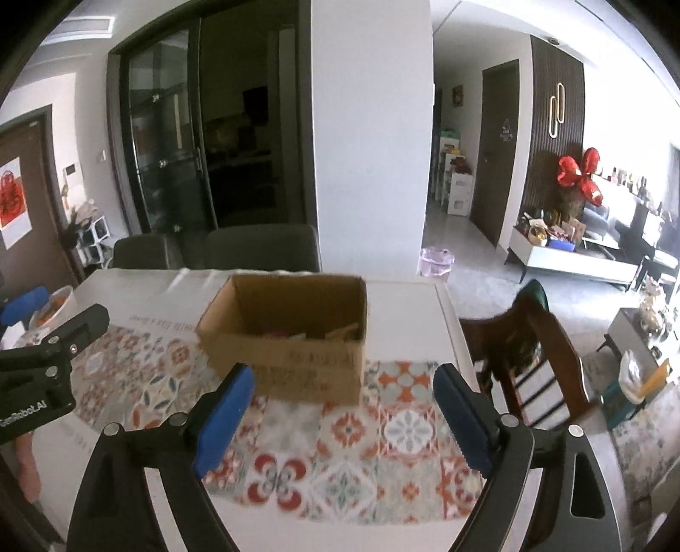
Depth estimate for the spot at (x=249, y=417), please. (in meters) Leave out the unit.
0.366
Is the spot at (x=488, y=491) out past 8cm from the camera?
no
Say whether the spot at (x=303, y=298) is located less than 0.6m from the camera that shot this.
yes
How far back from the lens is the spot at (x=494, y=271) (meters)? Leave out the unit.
2.096
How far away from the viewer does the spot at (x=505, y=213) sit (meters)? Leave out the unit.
2.221
